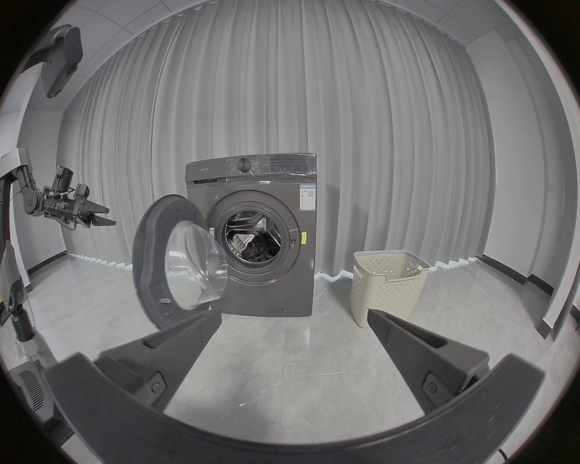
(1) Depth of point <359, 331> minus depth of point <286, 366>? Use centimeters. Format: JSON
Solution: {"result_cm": 16.1}
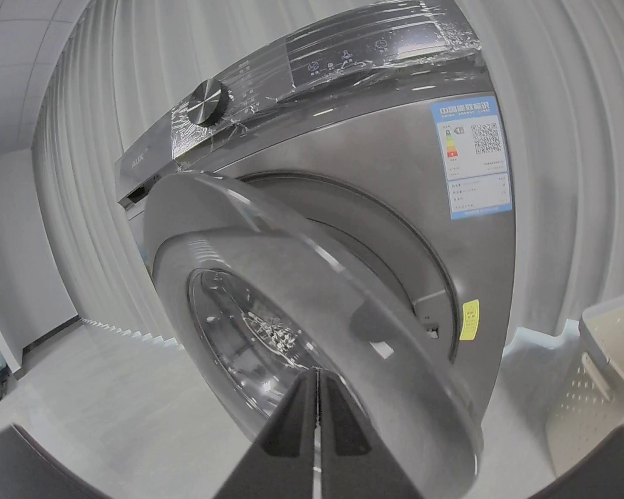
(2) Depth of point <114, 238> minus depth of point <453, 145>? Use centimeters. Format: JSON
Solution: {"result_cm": 96.9}
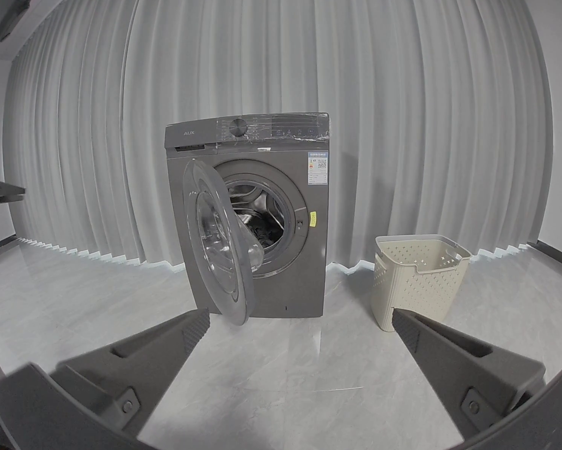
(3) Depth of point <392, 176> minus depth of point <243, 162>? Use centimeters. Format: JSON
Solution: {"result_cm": 35.4}
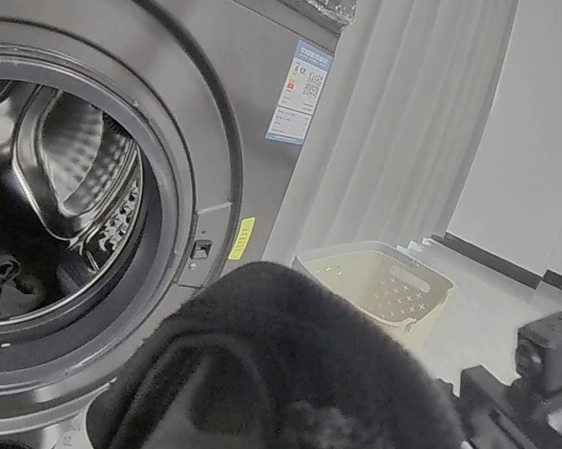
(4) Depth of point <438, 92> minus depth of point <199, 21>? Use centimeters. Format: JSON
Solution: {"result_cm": 128.0}
